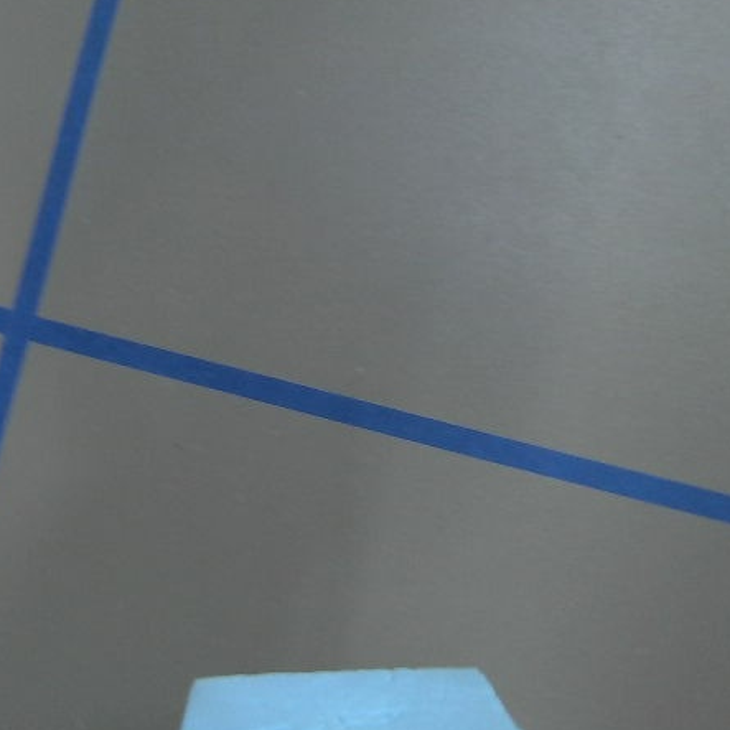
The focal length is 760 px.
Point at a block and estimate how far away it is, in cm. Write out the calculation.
Location: (358, 722)
Opposite edges: (183, 724), (514, 724)
Apparent size = 514 - 183 = 331 px
Real size: about 6.0 cm
Distance = focal length * real size / apparent size = 760 * 6.0 / 331 = 13.8 cm
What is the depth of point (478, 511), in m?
0.287
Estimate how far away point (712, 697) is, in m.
0.277
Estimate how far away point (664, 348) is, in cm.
28.7
